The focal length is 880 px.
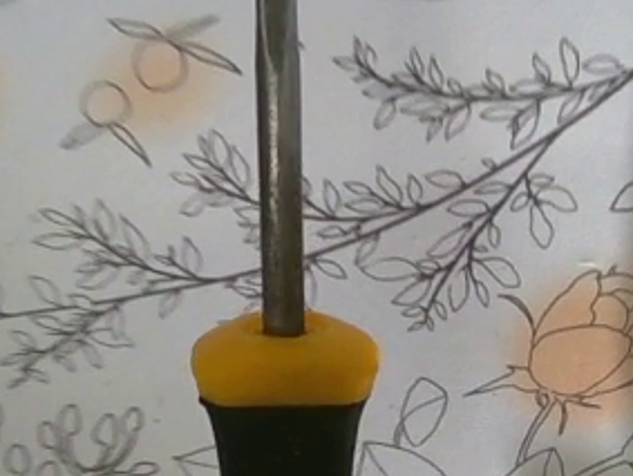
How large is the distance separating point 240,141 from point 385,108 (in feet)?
0.06

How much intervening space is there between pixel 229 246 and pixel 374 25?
34 millimetres

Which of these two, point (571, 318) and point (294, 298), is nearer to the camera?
point (294, 298)

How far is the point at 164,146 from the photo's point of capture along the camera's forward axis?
11.5cm

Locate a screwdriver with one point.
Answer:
[280,387]

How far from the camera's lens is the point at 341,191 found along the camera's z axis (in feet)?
0.38

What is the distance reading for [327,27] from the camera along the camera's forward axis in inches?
4.31

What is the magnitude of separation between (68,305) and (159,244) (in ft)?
0.05

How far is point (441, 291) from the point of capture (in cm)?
11.6

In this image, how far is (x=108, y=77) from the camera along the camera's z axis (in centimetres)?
11.3

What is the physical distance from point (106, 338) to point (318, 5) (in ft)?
0.18

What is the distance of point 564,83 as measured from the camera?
0.11 metres

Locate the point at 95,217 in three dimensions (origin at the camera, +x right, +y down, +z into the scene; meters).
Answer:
(-0.030, -0.003, 0.118)

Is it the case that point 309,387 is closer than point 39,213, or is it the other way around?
point 309,387

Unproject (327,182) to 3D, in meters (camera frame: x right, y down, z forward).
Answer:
(0.001, -0.007, 0.114)

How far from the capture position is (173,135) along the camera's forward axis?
0.375 feet

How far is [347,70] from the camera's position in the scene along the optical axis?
110 mm
